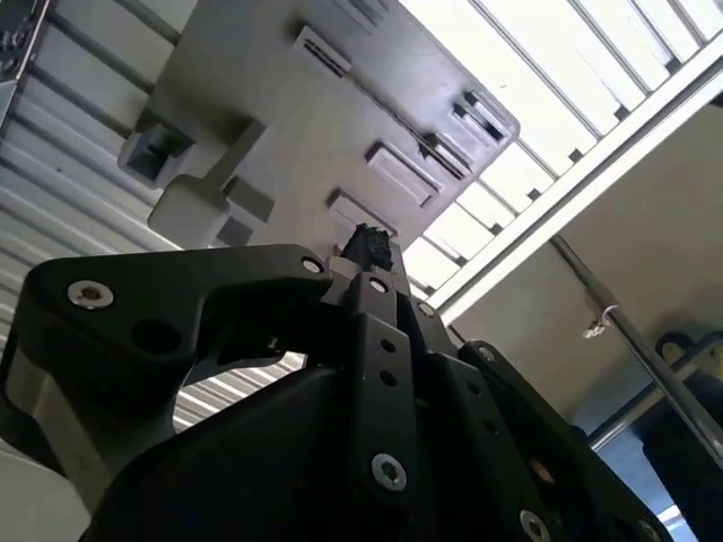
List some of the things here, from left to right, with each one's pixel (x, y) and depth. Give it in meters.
- thin metal rod: [442, 246], 0.377 m
- thin metal rod: [514, 44], 0.293 m
- thin metal rod: [635, 78], 0.304 m
- thin metal rod: [636, 408], 1.378 m
- metal pole: [706, 424], 0.391 m

